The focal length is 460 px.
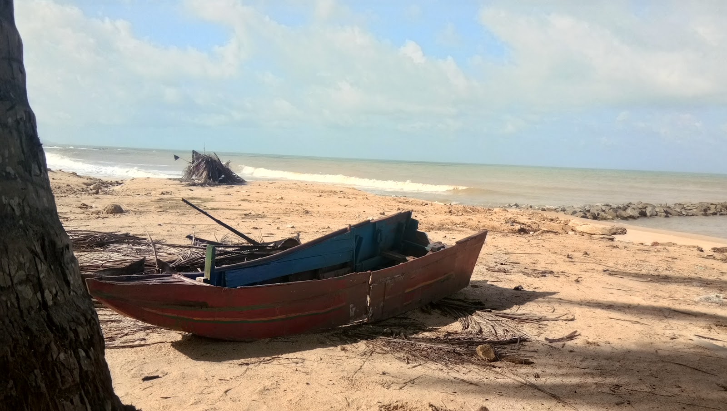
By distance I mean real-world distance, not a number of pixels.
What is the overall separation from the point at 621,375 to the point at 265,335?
304 cm

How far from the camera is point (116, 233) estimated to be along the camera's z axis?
25.3ft

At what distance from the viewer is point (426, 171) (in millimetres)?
43062

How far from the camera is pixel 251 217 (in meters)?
11.3

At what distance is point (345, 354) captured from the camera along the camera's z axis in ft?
13.2

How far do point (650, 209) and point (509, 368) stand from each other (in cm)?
1766

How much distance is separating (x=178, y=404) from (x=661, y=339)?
458 centimetres

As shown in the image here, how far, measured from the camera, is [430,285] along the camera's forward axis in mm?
5328

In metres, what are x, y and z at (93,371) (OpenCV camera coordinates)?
(-1.20, 0.74, 2.06)

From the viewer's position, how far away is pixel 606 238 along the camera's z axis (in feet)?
36.8

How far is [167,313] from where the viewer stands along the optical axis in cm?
369

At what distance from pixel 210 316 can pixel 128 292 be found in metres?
0.65

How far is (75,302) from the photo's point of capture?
2.04m

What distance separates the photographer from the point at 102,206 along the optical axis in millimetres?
11648

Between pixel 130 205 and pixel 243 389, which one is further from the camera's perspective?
pixel 130 205

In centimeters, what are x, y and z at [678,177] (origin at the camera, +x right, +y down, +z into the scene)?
(3806, -340, 5606)

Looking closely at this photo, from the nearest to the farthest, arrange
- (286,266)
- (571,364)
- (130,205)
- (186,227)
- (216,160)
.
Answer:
(571,364) < (286,266) < (186,227) < (130,205) < (216,160)

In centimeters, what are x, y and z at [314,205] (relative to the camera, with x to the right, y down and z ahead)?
(-151, 0, 1430)

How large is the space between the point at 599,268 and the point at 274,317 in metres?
6.30

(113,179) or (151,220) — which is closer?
(151,220)

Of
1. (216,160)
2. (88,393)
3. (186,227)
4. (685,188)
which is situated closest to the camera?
(88,393)

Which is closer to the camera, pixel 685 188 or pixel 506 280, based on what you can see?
pixel 506 280

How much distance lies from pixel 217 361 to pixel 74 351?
187cm
